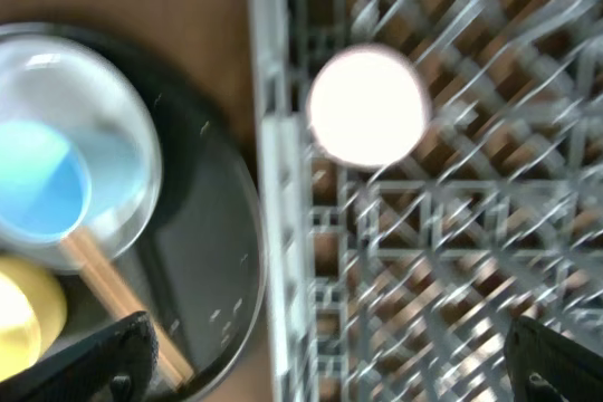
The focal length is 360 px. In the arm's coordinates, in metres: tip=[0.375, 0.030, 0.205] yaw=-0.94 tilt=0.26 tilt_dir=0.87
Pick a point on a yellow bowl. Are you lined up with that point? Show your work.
Yellow bowl: pixel (11, 327)
Going straight down, the gripper lands at: (342, 200)
Offset right in the picture ≈ -0.321 m
Offset up in the picture ≈ -0.136 m
Picture right, in the arm's axes = (cos(yaw), sin(yaw)) = (cos(-0.94), sin(-0.94)) = (0.590, -0.808)
Picture up, in the arm's axes = (-sin(yaw), cos(yaw)) = (0.808, 0.590)
Move = offset right × picture right + offset up × picture up = -0.321 × (0.590, -0.808) + (-0.136) × (0.808, 0.590) = (-0.299, 0.179) m
Goal = tip + move = (0.375, 0.030) + (-0.299, 0.179) = (0.076, 0.209) m
Length of the move = √((-0.299)² + 0.179²) = 0.348 m
Lined up (within 0.02 m)? 0.348 ≥ 0.02, so no
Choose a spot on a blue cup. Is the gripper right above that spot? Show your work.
Blue cup: pixel (49, 180)
Going straight down, the gripper lands at: (342, 200)
Offset right in the picture ≈ -0.214 m
Offset up in the picture ≈ 0.017 m
Picture right, in the arm's axes = (cos(yaw), sin(yaw)) = (cos(-0.94), sin(-0.94)) = (0.590, -0.808)
Picture up, in the arm's axes = (-sin(yaw), cos(yaw)) = (0.808, 0.590)
Move = offset right × picture right + offset up × picture up = -0.214 × (0.590, -0.808) + 0.017 × (0.808, 0.590) = (-0.113, 0.183) m
Goal = tip + move = (0.375, 0.030) + (-0.113, 0.183) = (0.262, 0.213) m
Length of the move = √((-0.113)² + 0.183²) = 0.215 m
Lined up (within 0.02 m)? 0.215 ≥ 0.02, so no
